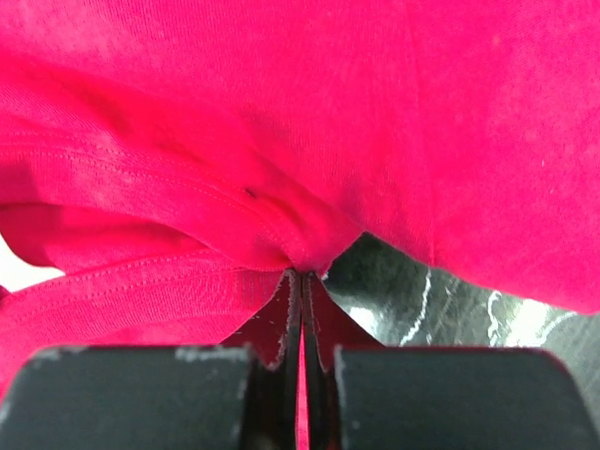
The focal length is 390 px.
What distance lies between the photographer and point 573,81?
11.5 centimetres

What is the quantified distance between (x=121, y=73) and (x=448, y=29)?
0.098 meters

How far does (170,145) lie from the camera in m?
0.130

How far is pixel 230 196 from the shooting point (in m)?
0.132

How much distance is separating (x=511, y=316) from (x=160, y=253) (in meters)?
0.131

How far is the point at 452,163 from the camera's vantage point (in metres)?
0.124

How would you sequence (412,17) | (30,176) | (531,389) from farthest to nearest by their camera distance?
(30,176) → (412,17) → (531,389)

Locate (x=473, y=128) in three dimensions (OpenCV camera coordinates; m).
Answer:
(0.054, -0.030, 0.121)

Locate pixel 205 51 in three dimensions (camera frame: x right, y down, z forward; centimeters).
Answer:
(-2.8, -5.1, 11.4)

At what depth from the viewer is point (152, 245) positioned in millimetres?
141

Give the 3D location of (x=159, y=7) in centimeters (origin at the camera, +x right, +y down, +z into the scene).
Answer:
(-4.0, -6.2, 11.1)

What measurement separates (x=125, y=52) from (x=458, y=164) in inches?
4.22

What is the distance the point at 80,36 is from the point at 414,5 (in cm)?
9.7

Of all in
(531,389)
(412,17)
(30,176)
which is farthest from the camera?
(30,176)

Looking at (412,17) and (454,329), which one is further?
(454,329)

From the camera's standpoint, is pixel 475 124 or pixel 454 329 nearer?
pixel 475 124

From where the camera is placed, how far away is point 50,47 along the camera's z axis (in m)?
0.117

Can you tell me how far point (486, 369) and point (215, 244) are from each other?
11.3cm

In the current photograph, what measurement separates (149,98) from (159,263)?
0.056 m

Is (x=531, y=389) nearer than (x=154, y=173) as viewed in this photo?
Yes

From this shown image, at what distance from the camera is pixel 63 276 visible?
13.7 centimetres

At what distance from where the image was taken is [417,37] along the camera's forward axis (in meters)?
0.112

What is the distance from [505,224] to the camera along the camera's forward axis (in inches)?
5.02
